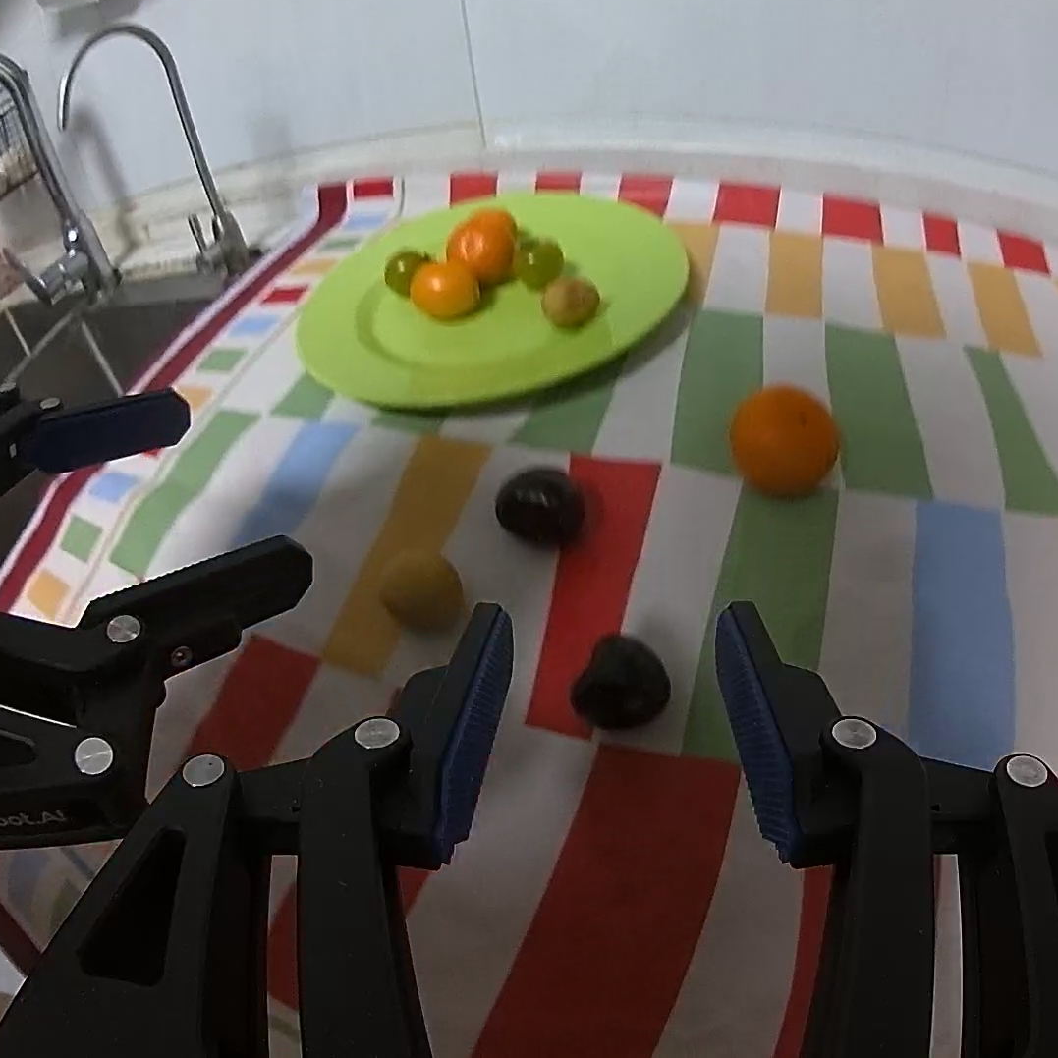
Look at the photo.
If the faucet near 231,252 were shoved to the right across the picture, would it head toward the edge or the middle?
The middle.

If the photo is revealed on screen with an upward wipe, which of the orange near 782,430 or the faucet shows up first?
The orange.

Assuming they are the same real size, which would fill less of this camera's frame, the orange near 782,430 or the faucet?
The faucet.

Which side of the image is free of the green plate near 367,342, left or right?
Right.

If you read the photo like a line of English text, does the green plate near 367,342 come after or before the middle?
Before.

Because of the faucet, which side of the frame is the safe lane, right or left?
Right.

